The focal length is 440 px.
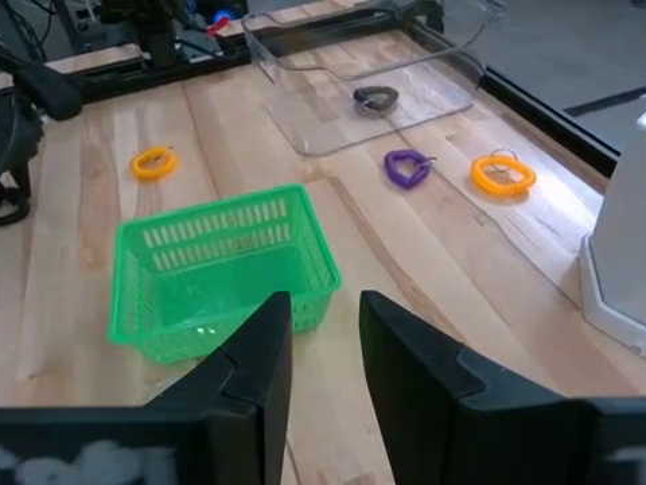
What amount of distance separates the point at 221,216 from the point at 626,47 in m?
2.972

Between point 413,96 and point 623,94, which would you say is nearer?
point 413,96

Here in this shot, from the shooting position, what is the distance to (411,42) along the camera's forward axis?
2.168 feet

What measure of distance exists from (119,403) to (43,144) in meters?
0.391

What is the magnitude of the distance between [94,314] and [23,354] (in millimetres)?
58

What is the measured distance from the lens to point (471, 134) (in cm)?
49.1

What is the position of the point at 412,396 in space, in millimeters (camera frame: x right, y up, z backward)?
(15, -26, -76)

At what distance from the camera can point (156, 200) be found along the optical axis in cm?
44.1

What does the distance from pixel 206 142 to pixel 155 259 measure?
0.203m

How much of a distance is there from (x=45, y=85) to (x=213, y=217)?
25.6 cm

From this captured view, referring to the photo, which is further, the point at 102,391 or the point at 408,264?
the point at 408,264

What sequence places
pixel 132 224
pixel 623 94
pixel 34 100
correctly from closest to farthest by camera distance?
pixel 132 224
pixel 34 100
pixel 623 94

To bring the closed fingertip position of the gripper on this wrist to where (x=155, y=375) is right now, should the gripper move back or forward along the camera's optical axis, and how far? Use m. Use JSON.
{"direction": "forward", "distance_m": 0.197}

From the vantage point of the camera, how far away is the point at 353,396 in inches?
11.52

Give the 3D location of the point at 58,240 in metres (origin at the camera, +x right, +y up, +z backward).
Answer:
(-0.257, 0.002, -0.406)

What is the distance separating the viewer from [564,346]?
313mm

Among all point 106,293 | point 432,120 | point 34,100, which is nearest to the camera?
point 106,293

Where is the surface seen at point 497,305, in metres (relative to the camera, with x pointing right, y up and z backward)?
(0.130, -0.047, -0.338)

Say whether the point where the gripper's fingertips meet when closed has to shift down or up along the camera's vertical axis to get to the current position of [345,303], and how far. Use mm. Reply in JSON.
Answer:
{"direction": "down", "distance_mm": 30}

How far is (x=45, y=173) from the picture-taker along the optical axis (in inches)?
19.03

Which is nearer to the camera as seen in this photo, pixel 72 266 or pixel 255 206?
pixel 255 206

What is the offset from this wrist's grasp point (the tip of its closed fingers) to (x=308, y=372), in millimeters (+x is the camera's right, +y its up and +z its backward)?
(-13, -73, -196)

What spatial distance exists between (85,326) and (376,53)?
0.532m

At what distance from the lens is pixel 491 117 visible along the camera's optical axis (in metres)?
0.511

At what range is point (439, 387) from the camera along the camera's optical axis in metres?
0.066

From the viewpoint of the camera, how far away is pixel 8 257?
0.392 m

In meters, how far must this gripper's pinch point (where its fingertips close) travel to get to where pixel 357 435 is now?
0.196
